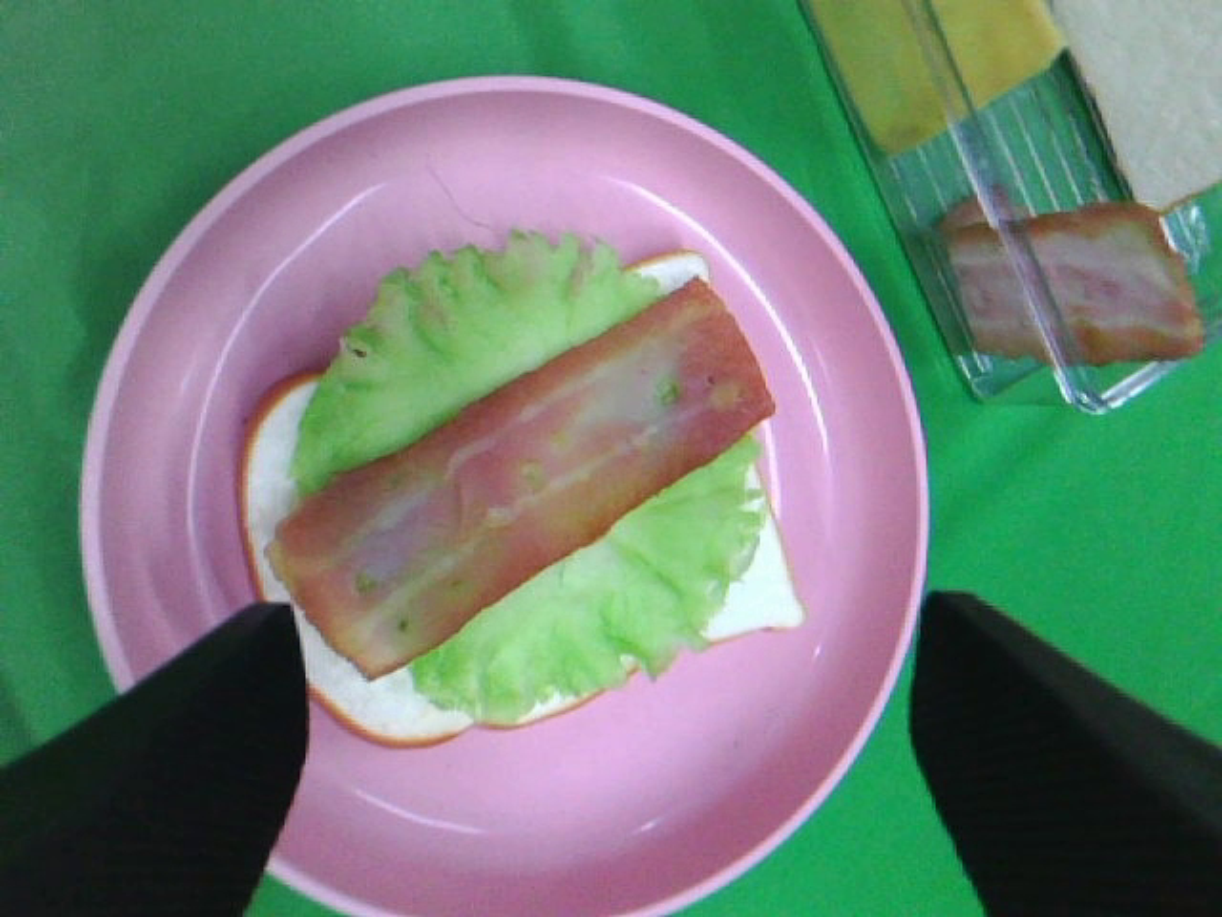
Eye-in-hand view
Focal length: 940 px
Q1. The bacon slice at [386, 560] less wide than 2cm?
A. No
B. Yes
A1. A

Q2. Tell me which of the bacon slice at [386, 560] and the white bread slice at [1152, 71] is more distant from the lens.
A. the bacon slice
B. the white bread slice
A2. B

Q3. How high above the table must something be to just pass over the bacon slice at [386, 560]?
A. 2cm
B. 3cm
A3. B

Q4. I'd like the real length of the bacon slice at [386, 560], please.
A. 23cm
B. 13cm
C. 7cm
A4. B

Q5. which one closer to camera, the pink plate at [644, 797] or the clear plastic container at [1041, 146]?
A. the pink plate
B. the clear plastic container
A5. A

